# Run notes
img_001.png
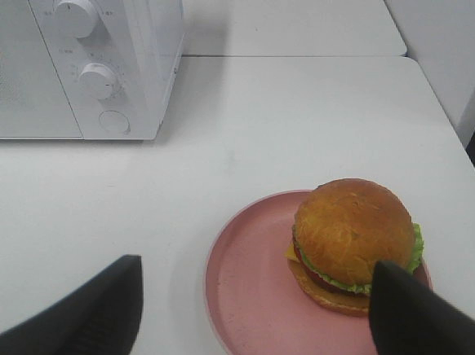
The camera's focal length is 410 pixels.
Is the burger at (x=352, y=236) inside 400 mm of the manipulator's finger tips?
yes
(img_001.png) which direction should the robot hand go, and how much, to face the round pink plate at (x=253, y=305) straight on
You'd go 3 mm left and 165 mm down.
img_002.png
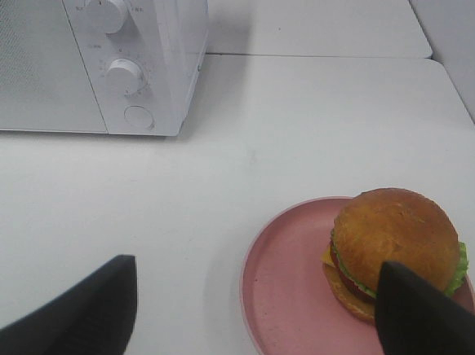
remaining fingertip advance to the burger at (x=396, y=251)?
Something like 165 mm.
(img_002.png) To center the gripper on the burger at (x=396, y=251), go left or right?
My answer: right.
